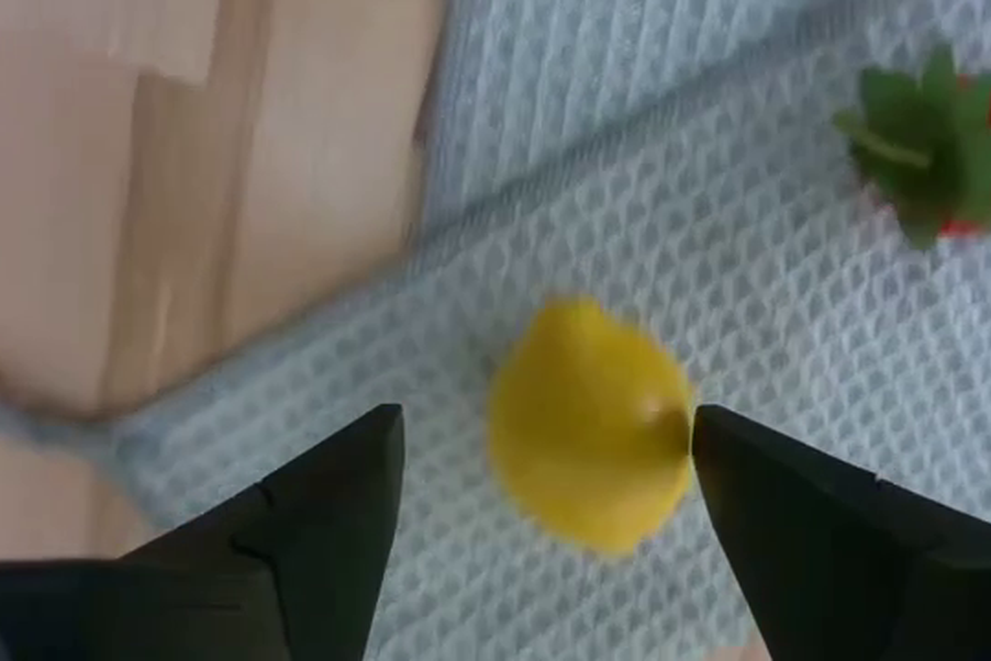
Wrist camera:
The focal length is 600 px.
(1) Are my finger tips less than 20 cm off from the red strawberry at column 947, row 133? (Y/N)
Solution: Y
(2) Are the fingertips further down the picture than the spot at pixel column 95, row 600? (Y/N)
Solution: N
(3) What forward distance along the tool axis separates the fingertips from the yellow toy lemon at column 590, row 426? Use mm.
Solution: around 10 mm
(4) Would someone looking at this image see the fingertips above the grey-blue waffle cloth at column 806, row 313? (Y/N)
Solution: N
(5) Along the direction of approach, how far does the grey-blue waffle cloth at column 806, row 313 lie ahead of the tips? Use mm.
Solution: around 58 mm
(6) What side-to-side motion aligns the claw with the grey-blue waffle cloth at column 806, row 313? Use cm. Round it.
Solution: 7 cm to the right
